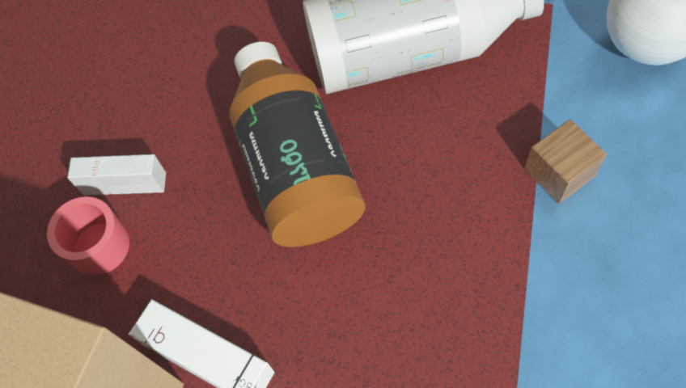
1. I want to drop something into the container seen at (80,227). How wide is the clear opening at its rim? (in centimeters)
3.3
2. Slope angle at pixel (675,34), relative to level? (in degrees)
62
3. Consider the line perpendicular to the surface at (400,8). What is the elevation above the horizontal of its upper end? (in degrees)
75
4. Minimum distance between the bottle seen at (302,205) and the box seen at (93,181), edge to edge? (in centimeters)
5.5
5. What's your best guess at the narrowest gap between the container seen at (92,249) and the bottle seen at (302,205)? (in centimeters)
8.8
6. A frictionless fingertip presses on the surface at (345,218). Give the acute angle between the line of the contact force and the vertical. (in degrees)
90
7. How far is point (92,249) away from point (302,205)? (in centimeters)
13.5
